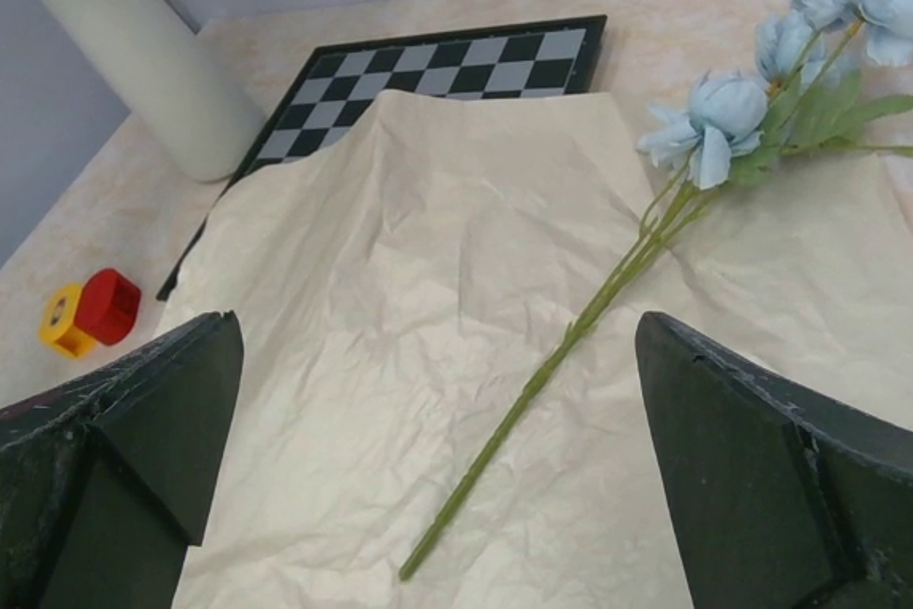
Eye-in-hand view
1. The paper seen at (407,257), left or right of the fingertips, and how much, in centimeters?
The arm's lateral step to align the jaws with the paper seen at (407,257) is 2.5 centimeters left.
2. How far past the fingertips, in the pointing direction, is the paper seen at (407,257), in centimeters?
Projected onto the approach axis, the distance from the fingertips to the paper seen at (407,257) comes to 20.4 centimeters.
